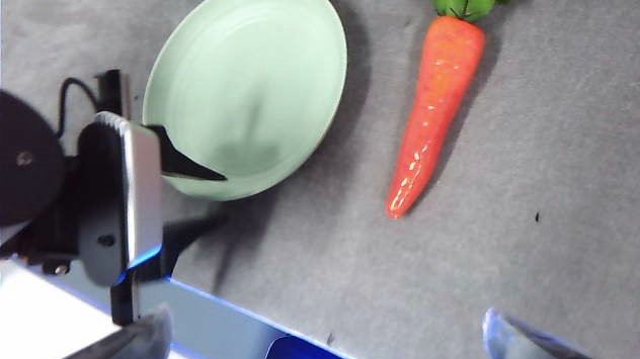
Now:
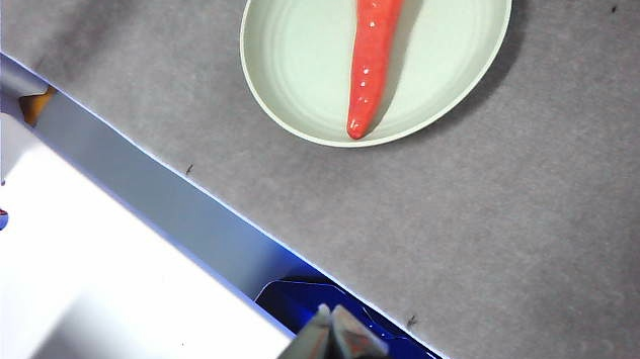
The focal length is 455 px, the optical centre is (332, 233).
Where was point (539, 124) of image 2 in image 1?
[397, 139]
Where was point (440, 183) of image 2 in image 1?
[330, 210]
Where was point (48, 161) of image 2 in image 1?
[14, 274]
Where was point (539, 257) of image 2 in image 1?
[421, 253]
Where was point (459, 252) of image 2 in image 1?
[356, 266]
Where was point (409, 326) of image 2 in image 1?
[329, 343]
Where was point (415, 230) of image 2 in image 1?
[318, 255]
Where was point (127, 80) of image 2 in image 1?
hidden
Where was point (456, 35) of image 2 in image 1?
[317, 83]
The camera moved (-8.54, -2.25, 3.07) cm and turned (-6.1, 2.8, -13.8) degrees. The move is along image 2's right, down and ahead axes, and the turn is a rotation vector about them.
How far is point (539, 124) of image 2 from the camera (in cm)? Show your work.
Match in image 1: (397, 139)
Lens distortion: small
With the camera's turn undone = (397, 139) rotated by (6.1, -2.8, 13.8) degrees = (403, 105)
Parallax in x = 403 − 539 = -136 px
Pixels from centre = 403 − 332 = 71 px
Depth = (focal length × move right − pixels from centre × move ahead) ÷ parallax = (455 × (-8.54) − 71 × 3.07) ÷ (-136) = (-3885.7 − 217.97) ÷ (-136) = -4103.67 ÷ (-136) = 30.2 cm
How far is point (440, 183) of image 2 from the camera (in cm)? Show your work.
Match in image 1: (330, 210)
Lens distortion: small
With the camera's turn undone = (330, 210) rotated by (6.1, -2.8, 13.8) degrees = (319, 159)
Parallax in x = 319 − 440 = -121 px
Pixels from centre = 319 − 332 = -13 px
Depth = (focal length × move right − pixels from centre × move ahead) ÷ parallax = (455 × (-8.54) − (-13) × 3.07) ÷ (-121) = (-3885.7 − (-39.91)) ÷ (-121) = -3845.79 ÷ (-121) = 31.8 cm
